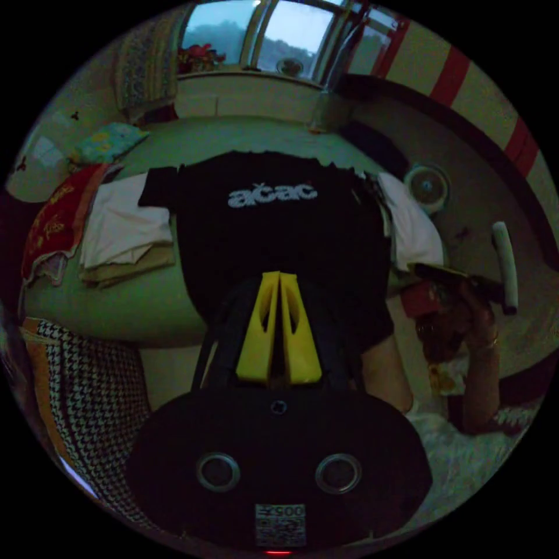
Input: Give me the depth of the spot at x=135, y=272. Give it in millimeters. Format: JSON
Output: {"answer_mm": 514}
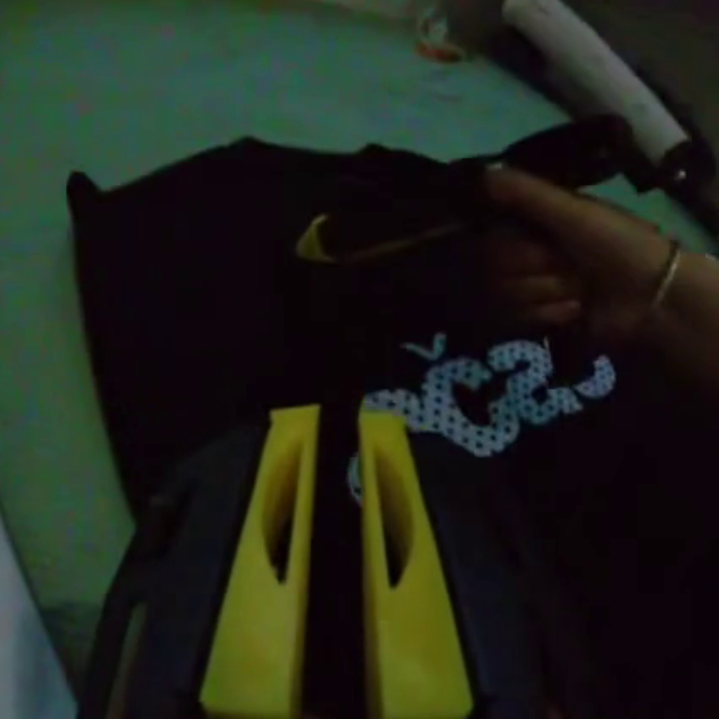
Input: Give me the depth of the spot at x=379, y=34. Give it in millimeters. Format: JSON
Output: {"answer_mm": 1895}
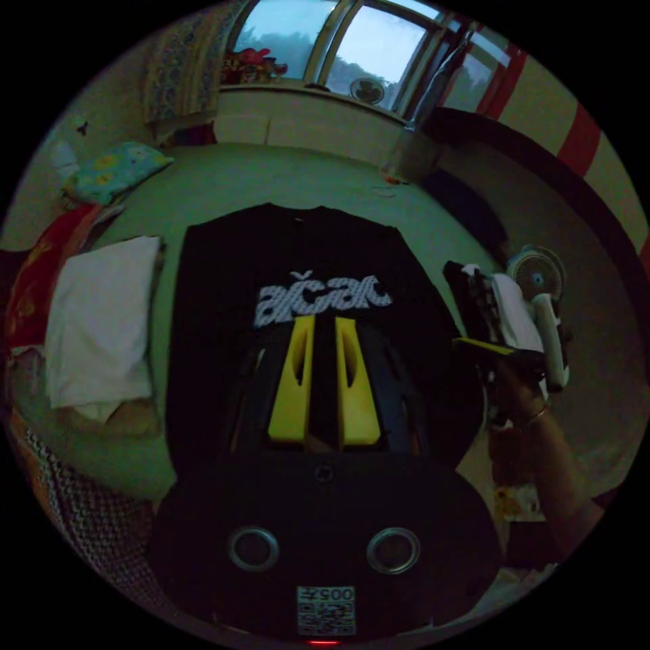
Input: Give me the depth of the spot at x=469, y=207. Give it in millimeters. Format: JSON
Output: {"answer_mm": 1539}
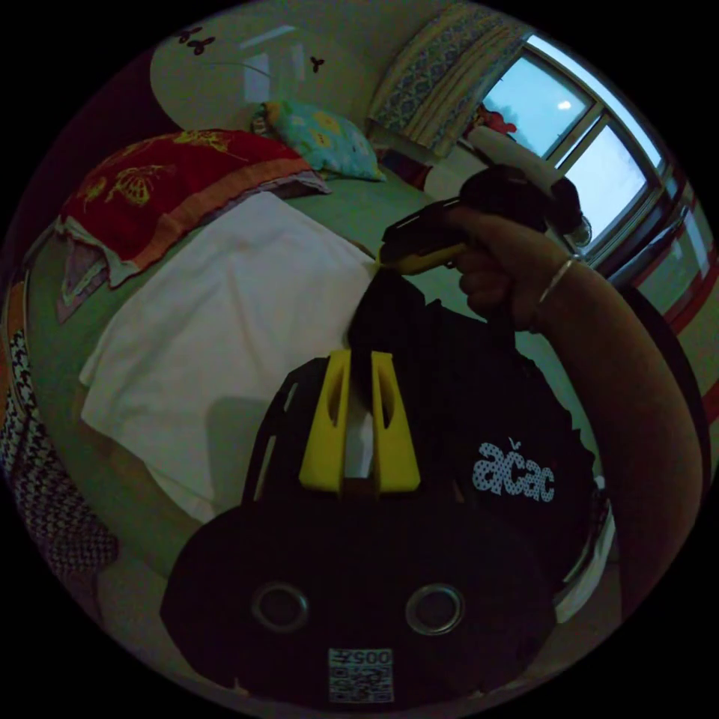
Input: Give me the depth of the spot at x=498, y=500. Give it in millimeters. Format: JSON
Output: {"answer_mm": 422}
